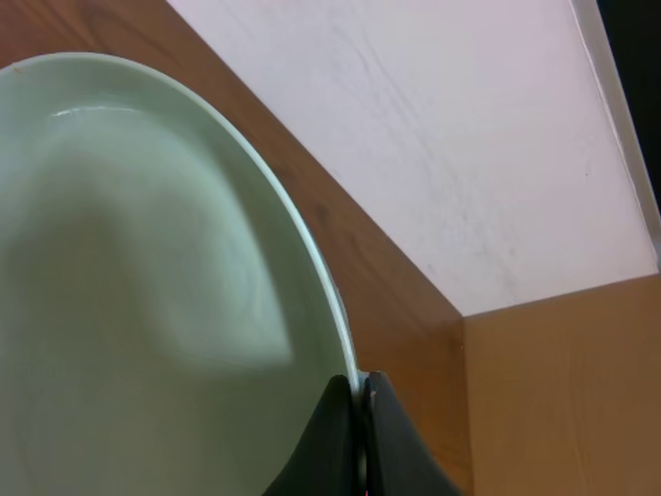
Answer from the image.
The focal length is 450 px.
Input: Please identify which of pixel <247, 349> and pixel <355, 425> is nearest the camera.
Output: pixel <355, 425>
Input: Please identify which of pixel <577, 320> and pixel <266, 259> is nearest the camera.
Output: pixel <266, 259>
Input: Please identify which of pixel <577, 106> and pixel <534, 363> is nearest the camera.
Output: pixel <577, 106>
